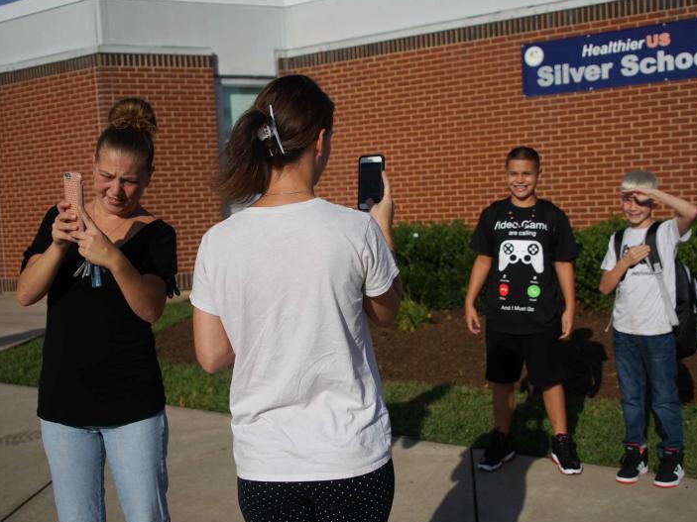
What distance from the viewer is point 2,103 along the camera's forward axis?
12.8 metres

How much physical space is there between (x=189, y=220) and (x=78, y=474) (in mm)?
9406

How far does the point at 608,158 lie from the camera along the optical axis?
936 cm

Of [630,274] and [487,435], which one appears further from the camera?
[487,435]

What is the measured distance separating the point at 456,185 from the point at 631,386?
20.7 ft

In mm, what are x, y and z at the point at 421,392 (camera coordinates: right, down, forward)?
(577, 1036, 6352)

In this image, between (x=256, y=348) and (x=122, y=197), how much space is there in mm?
1201

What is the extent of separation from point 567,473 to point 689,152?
5519 millimetres

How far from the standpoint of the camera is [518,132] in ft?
32.7

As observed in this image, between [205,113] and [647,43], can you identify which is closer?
[647,43]

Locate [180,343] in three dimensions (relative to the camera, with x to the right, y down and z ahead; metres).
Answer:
(-1.71, 0.84, 8.41)

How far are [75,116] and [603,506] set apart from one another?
10.0m

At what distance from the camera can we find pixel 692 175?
28.8ft

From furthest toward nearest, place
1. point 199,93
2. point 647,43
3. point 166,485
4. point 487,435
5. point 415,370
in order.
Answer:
point 199,93
point 647,43
point 415,370
point 487,435
point 166,485

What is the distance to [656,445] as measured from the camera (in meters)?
4.62

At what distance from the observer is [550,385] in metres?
4.55

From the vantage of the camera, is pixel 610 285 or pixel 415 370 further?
pixel 415 370

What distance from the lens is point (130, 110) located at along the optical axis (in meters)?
3.14

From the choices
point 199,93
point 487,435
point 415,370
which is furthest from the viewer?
point 199,93

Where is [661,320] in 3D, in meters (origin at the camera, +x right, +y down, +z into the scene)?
(1.69, 0.32, 4.30)

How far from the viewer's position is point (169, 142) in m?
11.9

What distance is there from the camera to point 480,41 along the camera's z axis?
10.2 meters

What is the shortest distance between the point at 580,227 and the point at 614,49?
209cm
